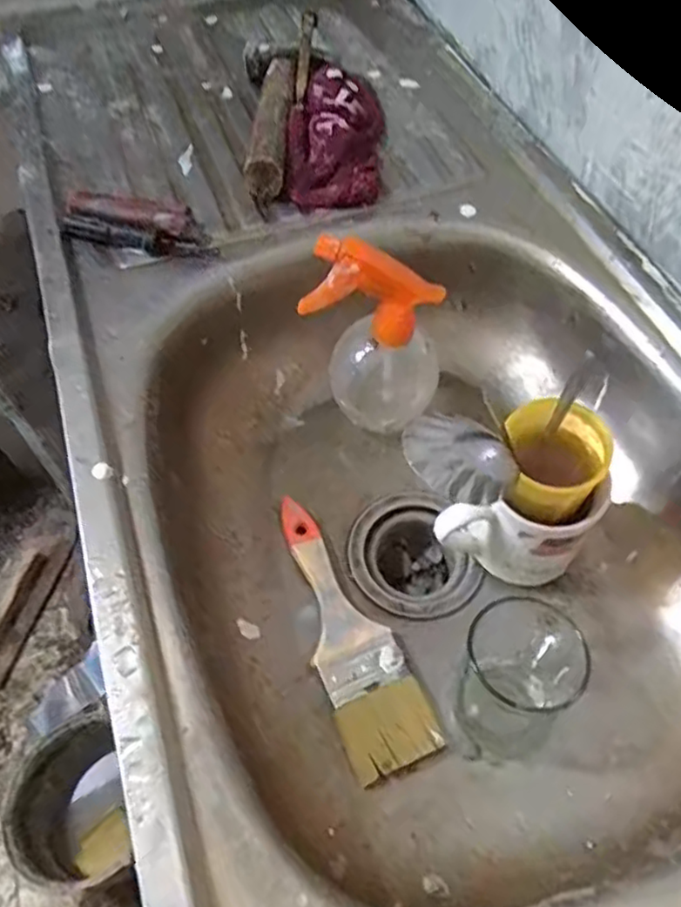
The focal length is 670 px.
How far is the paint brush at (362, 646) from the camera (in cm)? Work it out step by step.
Edge pixels: (287, 496), (397, 773)
Actual size across the view: about 21.5 cm
Size in the image = sqrt((397 - 287)^2 + (773 - 496)^2) = 298 px
Distance from the camera = focal length * actual size / size in the image = 670 * 21.5 / 298 = 48.3 cm
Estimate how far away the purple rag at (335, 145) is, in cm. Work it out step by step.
Edge pixels: (332, 64), (323, 208)
Actual size across the view: about 13.2 cm
Size in the image = sqrt((332 - 323)^2 + (208 - 64)^2) = 144 px
Distance from the camera = focal length * actual size / size in the image = 670 * 13.2 / 144 = 61.4 cm
